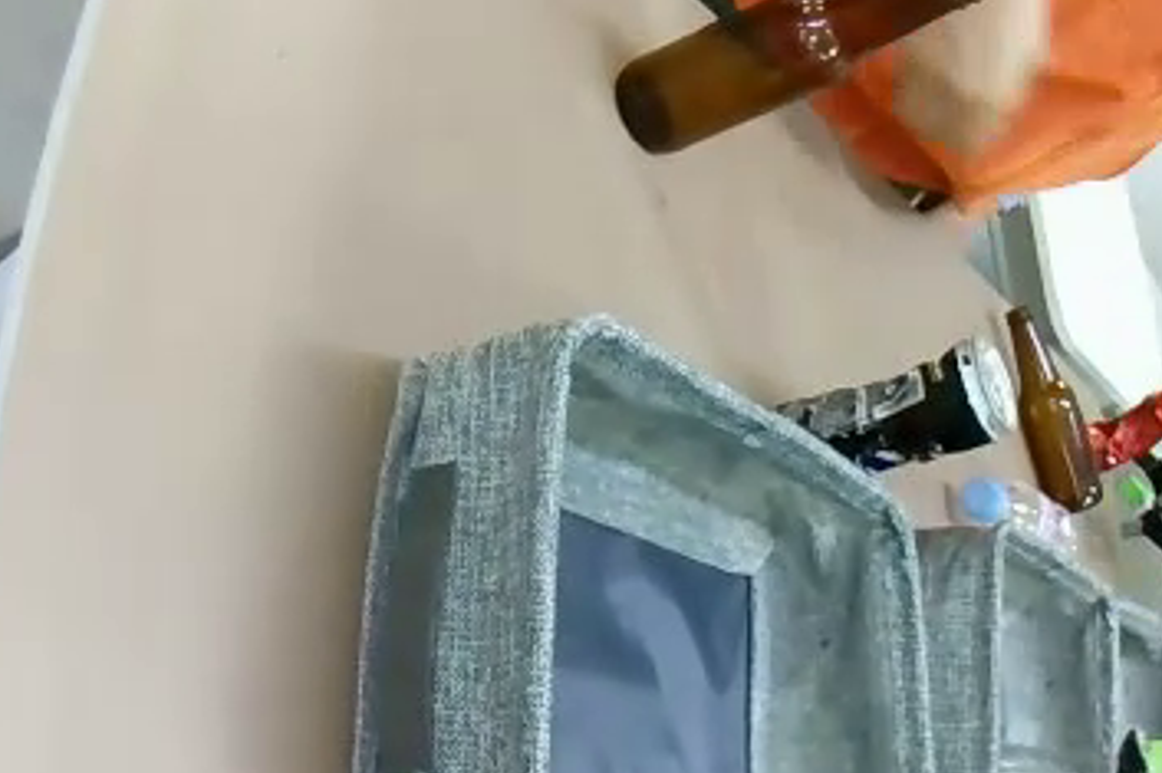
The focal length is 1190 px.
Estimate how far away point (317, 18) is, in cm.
45.2
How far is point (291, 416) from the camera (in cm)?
40.6
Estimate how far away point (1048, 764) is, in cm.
80.3
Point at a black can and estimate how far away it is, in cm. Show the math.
Location: (952, 406)
Endpoints: (890, 381), (917, 458)
Apparent size = √((917 - 890)² + (458 - 381)²) = 82 px
Real size ≈ 4.3 cm
Distance from the camera = focal length × real size / apparent size = 1190 × 4.3 / 82 = 62.4 cm
